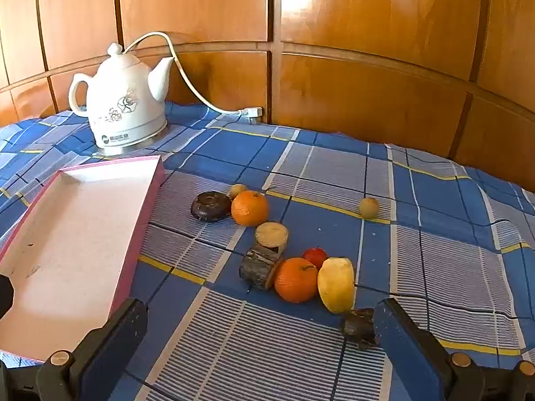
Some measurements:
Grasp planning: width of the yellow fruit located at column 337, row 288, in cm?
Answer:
Probably around 3.0 centimetres.
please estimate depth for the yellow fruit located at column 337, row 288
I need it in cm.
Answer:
The yellow fruit located at column 337, row 288 sits about 21.2 centimetres away.
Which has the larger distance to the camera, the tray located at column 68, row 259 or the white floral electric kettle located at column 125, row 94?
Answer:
I think the white floral electric kettle.
